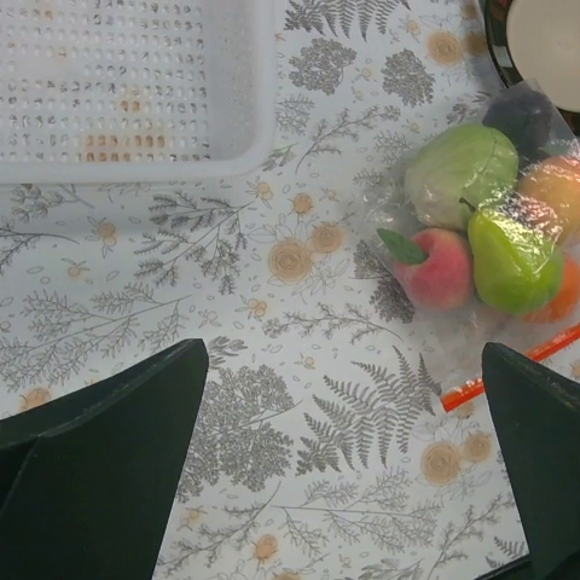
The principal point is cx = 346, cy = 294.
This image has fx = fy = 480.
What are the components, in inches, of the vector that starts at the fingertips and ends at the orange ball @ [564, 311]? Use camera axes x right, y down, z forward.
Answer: (8.1, -0.1, 11.5)
